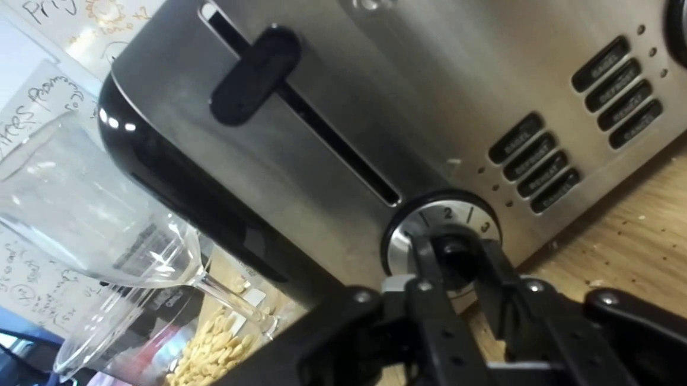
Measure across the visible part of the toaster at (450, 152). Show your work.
True span ≈ 22.1 cm
Edge pixels: (109, 152), (656, 152)
Apparent span = 656 − 109 = 547 px
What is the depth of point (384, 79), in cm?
15.2
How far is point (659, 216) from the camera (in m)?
0.185
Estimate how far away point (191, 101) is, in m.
0.146
